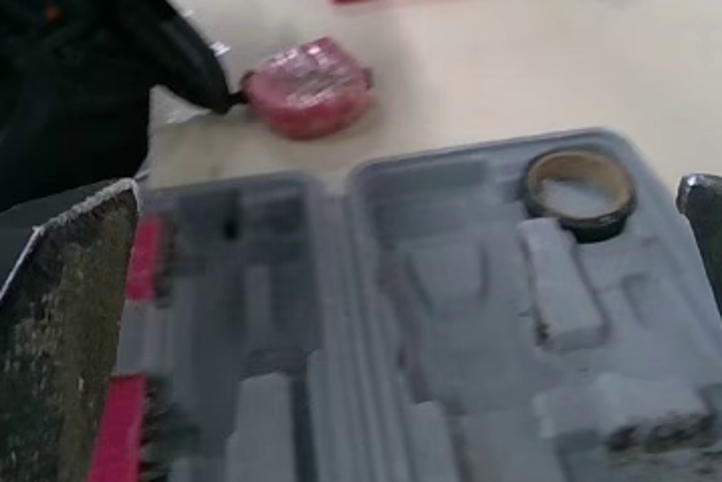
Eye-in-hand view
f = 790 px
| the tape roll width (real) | 4.1 cm |
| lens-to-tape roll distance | 31.7 cm |
